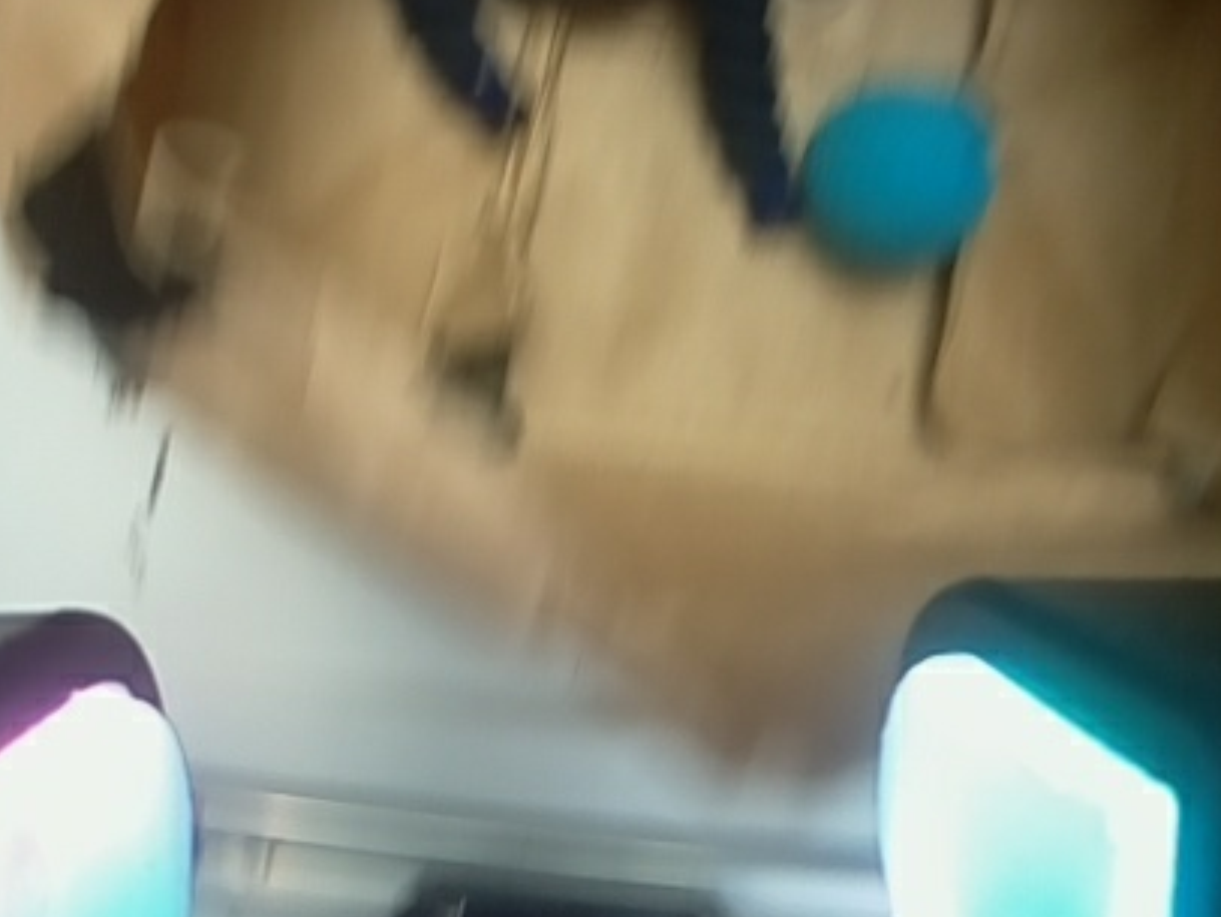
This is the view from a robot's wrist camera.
camera depth of the blue ball seen at <897, 163> (centimetres) = 20
gripper opening for the blue ball seen at <897, 163> (centimetres) = 4
